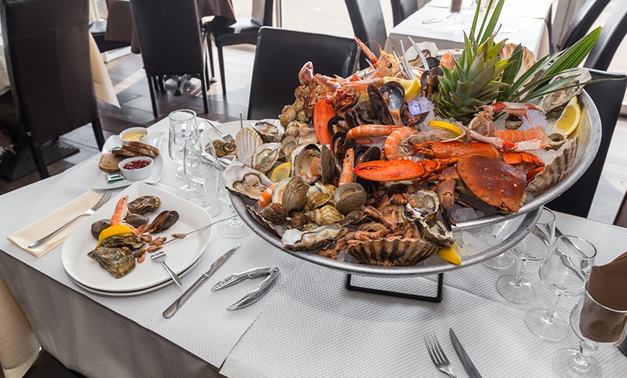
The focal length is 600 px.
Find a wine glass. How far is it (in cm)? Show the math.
Pixel: (561, 283)
Edge pixels: (542, 337), (578, 236)
Apparent size = sqrt((578 - 542)^2 + (337 - 236)^2) = 107 px
Physical size ≈ 16.3 cm
Depth = focal length * physical size / apparent size = 600 * 16.3 / 107 = 91.4 cm
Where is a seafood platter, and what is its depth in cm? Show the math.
Pixel: (413, 159)
Edge pixels: (231, 197), (597, 122)
Apparent size = sqrt((597 - 231)^2 + (197 - 122)^2) = 374 px
Physical size ≈ 57.8 cm
Depth = focal length * physical size / apparent size = 600 * 57.8 / 374 = 92.7 cm
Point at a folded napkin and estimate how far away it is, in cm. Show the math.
Pixel: (55, 224)
Edge pixels: (20, 247), (99, 195)
Apparent size = sqrt((99 - 20)^2 + (247 - 195)^2) = 95 px
Physical size ≈ 18.1 cm
Depth = focal length * physical size / apparent size = 600 * 18.1 / 95 = 114.3 cm
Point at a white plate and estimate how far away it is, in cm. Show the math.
Pixel: (148, 267)
Edge pixels: (64, 267), (210, 221)
Apparent size = sqrt((210 - 64)^2 + (267 - 221)^2) = 153 px
Physical size ≈ 27.0 cm
Depth = focal length * physical size / apparent size = 600 * 27.0 / 153 = 105.9 cm
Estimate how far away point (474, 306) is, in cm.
98.9
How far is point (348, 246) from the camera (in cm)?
83.7
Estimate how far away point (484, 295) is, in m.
1.010
